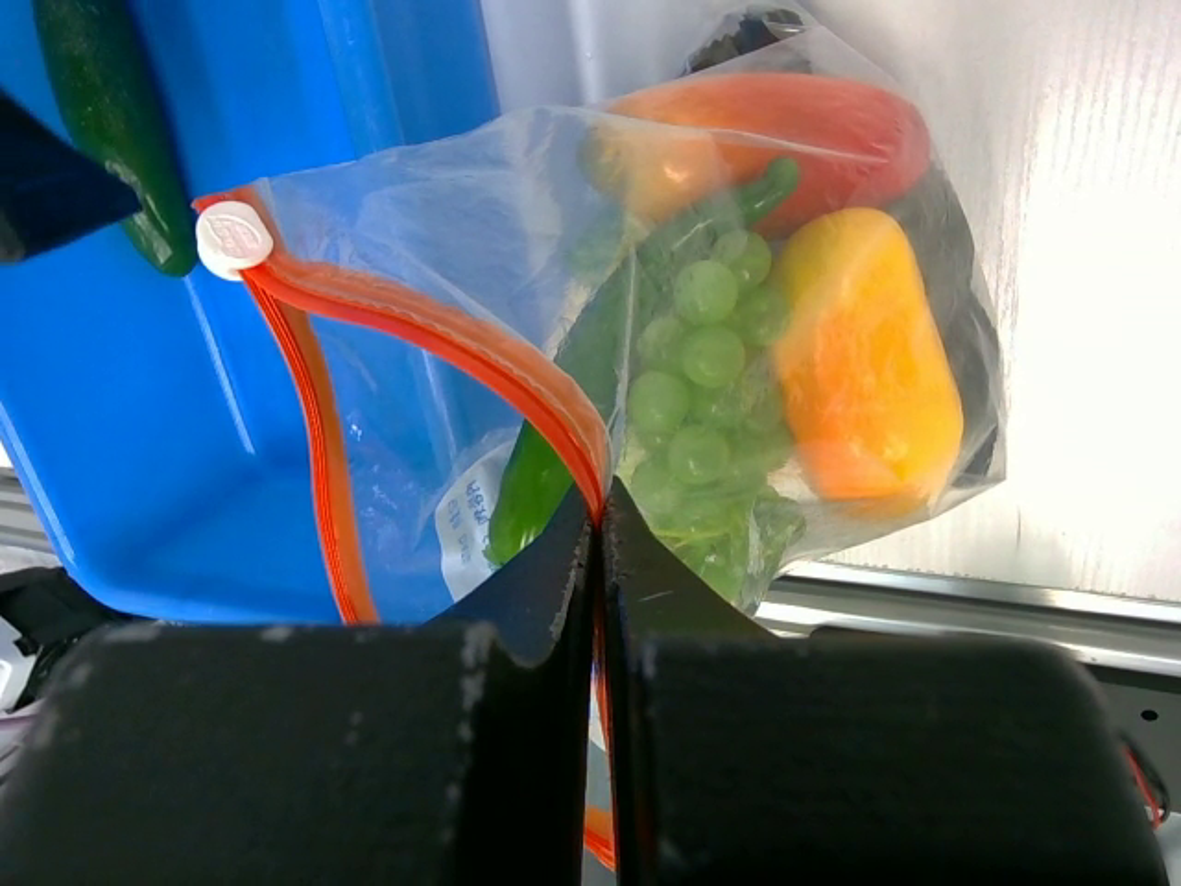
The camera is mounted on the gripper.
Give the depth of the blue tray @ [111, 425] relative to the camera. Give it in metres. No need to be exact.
About 0.44 metres from the camera.
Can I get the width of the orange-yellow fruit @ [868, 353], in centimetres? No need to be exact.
I'd estimate 6 centimetres.
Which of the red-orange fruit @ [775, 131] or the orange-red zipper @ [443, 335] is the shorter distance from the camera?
The orange-red zipper is in front.
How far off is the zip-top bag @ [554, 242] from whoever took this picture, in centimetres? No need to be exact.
Around 25 centimetres.
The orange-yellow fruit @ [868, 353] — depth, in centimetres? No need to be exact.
Maybe 24 centimetres.
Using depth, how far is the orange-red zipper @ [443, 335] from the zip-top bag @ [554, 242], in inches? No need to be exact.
It comes to 5 inches.
